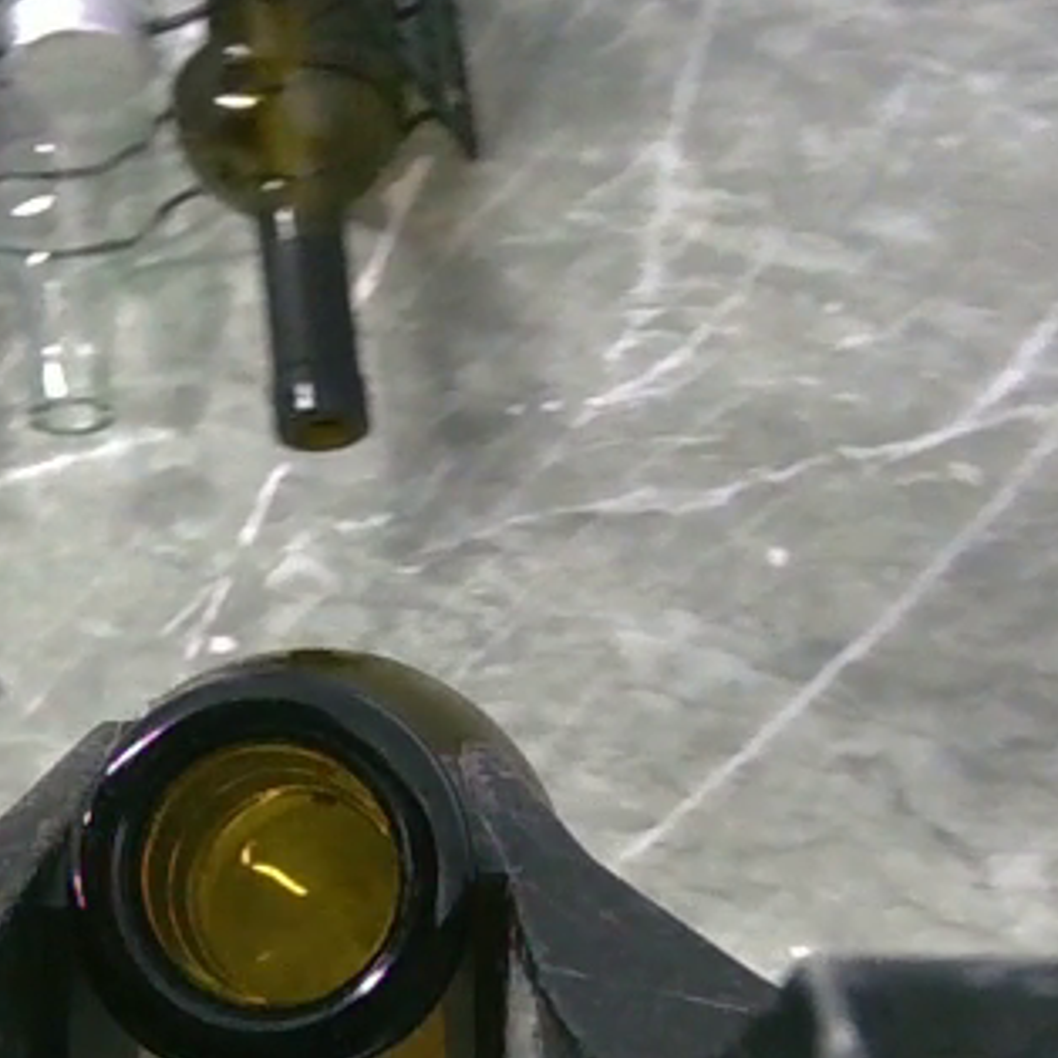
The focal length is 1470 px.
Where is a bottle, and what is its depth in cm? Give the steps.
Position in the image: (291, 96)
Edges: (176, 114), (406, 114)
Apparent size = 406 - 176 = 230 px
Actual size: about 7.1 cm
Distance = focal length * actual size / apparent size = 1470 * 7.1 / 230 = 45.4 cm
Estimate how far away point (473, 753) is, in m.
0.135
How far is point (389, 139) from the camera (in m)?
0.447
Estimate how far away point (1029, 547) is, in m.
0.386
